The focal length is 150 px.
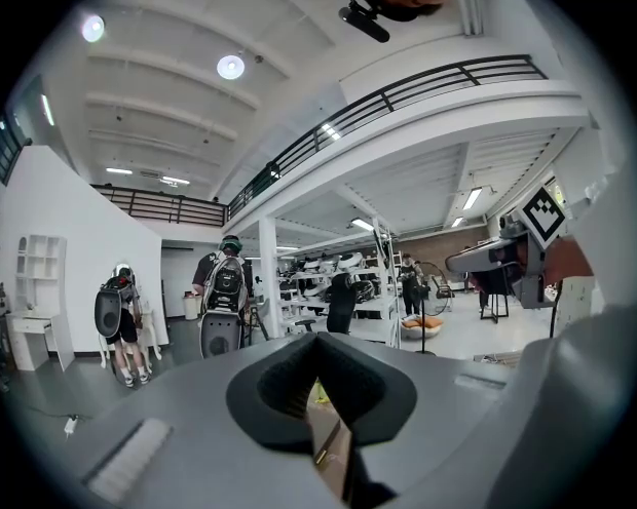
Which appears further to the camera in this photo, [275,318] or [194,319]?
[194,319]

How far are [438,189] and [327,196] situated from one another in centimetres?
242.7

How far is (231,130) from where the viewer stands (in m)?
4.141

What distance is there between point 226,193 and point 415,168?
25.167 ft

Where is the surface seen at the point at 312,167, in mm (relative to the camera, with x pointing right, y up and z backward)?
(-80, 1235, -2038)

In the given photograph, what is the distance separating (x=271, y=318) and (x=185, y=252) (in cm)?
382.4

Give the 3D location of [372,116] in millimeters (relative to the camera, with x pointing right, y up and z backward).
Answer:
(797, 2050, -1782)

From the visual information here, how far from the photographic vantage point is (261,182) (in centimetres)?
339.8

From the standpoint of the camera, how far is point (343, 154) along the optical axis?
1.789m

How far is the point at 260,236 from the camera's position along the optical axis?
115.63 inches

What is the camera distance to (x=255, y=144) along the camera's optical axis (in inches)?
147.23

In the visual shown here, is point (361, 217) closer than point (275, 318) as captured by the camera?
No

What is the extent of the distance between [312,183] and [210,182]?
680.0 cm

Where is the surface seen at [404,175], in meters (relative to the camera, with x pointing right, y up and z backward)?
(1.491, 1.373, -2.339)

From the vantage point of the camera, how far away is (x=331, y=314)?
165.8 cm

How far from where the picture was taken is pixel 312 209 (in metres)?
3.511

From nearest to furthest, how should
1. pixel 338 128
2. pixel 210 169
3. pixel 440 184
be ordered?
pixel 338 128 < pixel 440 184 < pixel 210 169

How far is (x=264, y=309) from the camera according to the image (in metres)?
2.481

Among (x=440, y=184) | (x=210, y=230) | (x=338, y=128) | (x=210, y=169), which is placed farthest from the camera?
(x=210, y=169)

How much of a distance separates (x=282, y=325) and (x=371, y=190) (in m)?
3.117

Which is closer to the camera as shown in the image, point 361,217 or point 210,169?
point 361,217

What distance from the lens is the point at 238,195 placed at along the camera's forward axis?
13.741ft

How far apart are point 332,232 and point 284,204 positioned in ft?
10.299
